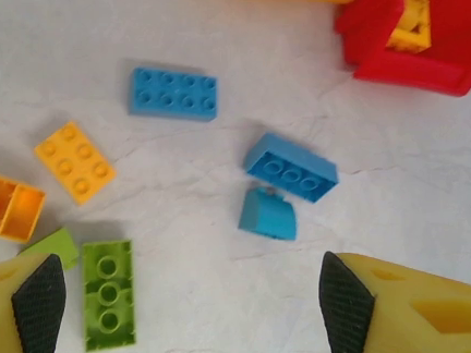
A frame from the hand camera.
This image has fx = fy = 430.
### Compared with the long green brick at (x=108, y=293), does the long blue brick at (x=173, y=93) have more room between it and the photo's top edge?
no

### If a divider were set up midway between the yellow-orange brick at (x=75, y=162) and the long blue brick at (x=173, y=93), which compartment would the long blue brick at (x=173, y=93) end up in, from the camera's view: left or right?
right

### Suppose I mirror this picture across its horizontal axis. Would the red bin at (x=430, y=70) then appear on the right or left?
right

### Should a person facing the camera turn left to look at the red bin at (x=430, y=70)?
yes

